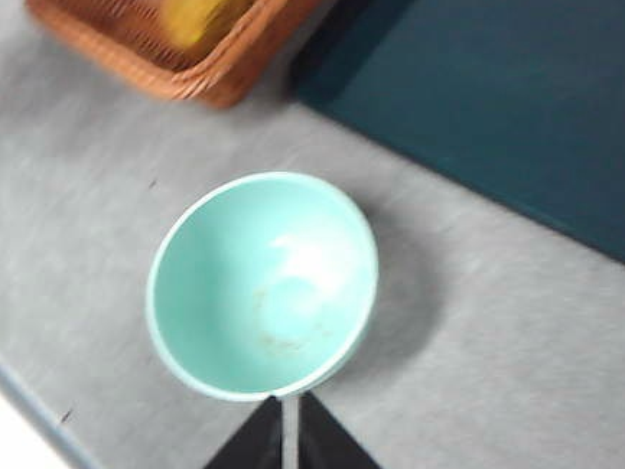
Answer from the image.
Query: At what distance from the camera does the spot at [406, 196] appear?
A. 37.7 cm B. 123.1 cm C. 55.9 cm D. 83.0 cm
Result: A. 37.7 cm
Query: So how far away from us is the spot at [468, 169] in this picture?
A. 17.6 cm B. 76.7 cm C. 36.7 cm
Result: C. 36.7 cm
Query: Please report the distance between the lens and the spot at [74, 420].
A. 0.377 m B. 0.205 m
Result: A. 0.377 m
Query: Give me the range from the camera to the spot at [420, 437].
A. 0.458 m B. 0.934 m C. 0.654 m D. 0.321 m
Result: D. 0.321 m
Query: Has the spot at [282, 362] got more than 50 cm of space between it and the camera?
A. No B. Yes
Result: A. No
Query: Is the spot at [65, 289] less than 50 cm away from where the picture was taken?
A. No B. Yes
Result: B. Yes
